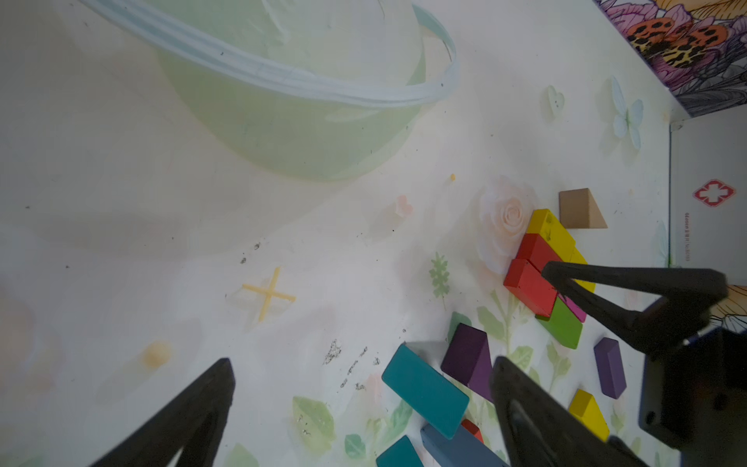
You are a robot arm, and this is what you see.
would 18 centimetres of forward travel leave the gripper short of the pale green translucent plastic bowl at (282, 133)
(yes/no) no
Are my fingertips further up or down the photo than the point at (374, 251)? down
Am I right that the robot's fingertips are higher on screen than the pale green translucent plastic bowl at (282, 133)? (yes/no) no
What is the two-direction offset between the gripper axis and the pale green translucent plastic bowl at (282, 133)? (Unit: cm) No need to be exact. left by 6; up by 6
